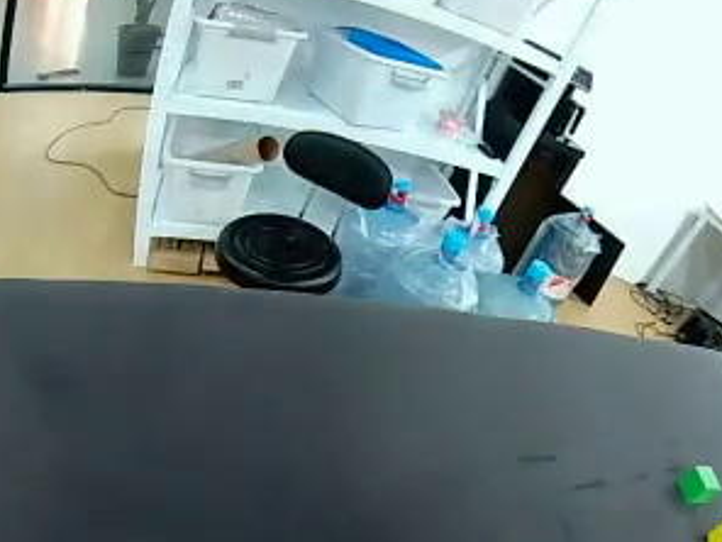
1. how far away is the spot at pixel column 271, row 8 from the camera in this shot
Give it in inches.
61.4 in.
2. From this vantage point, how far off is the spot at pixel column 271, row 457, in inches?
12.4 in.
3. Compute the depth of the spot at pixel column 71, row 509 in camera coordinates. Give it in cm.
24.0 cm.
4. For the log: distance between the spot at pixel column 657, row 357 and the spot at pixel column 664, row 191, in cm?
222.8 cm.
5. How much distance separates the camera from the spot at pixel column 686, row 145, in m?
2.248 m.
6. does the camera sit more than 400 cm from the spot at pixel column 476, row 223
Nope.
